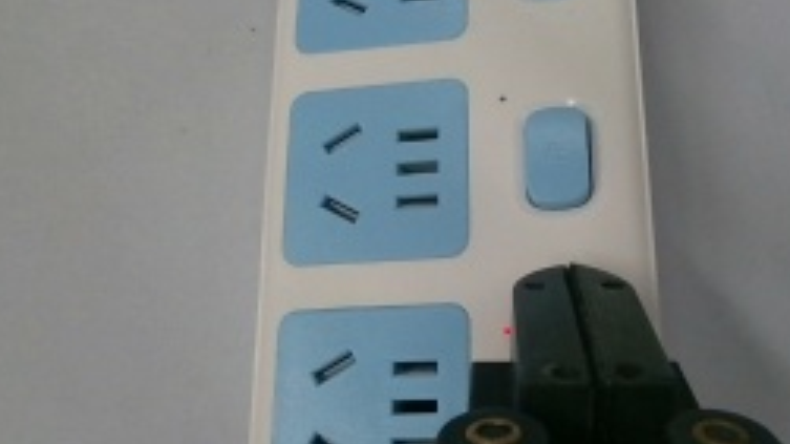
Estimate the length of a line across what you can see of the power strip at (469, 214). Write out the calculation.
Real size ≈ 6.8 cm
Edges: (268, 201), (648, 226)
Apparent size = √((648 − 268)² + (226 − 201)²) = 381 px
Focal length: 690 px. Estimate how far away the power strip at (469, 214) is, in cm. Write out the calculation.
Distance = focal length × real size ÷ apparent size = 690 × 6.8 ÷ 381 = 12.3 cm
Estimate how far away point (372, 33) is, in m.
0.13
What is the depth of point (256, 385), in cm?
11.8
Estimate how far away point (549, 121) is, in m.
0.12
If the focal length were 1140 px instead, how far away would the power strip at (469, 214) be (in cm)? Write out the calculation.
Distance = focal length × real size ÷ apparent size = 1140 × 6.8 ÷ 381 = 20.3 cm
